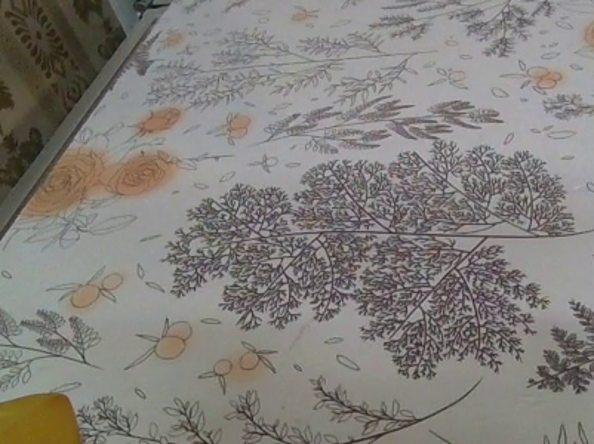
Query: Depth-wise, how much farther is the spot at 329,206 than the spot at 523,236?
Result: 3 cm.
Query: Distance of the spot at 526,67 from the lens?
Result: 26 cm.
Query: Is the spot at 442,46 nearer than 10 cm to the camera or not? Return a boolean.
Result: False
